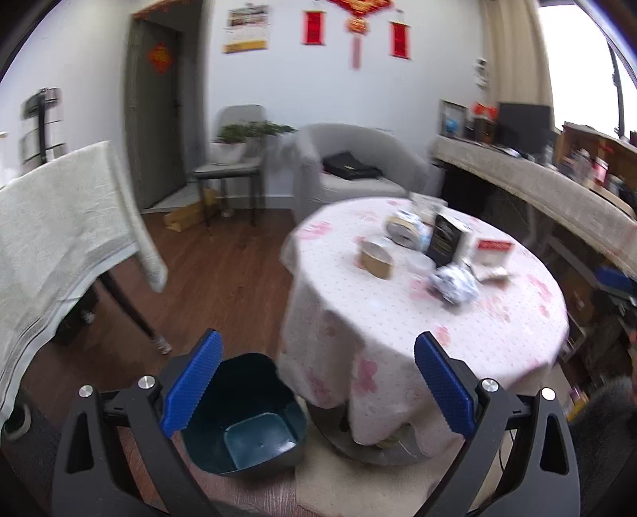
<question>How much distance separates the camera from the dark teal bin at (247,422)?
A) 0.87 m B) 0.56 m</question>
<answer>B</answer>
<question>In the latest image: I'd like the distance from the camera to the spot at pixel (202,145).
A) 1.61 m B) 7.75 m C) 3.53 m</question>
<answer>A</answer>
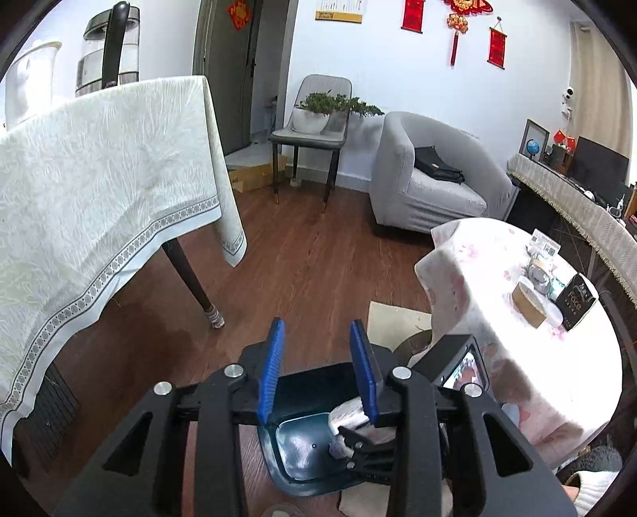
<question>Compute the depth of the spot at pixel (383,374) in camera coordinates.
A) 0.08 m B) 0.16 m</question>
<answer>A</answer>
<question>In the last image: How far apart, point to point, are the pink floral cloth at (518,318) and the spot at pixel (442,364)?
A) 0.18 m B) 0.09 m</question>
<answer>A</answer>
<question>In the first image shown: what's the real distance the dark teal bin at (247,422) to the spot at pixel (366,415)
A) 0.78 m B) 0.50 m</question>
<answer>B</answer>
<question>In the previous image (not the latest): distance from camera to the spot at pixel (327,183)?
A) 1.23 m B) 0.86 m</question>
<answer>A</answer>
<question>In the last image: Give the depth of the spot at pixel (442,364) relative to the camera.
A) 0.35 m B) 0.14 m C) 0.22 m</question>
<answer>B</answer>
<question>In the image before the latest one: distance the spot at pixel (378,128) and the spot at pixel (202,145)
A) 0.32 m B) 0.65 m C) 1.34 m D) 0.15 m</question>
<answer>C</answer>
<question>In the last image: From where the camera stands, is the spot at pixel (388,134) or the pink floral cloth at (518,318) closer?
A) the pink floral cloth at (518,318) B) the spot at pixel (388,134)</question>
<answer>A</answer>
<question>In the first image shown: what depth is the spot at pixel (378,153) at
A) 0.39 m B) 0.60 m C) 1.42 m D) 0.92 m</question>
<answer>C</answer>
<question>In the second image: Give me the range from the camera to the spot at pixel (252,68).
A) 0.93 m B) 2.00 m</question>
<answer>B</answer>
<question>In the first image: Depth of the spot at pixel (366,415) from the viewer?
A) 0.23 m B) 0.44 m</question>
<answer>A</answer>
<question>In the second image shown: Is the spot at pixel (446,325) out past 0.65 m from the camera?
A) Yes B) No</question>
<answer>B</answer>
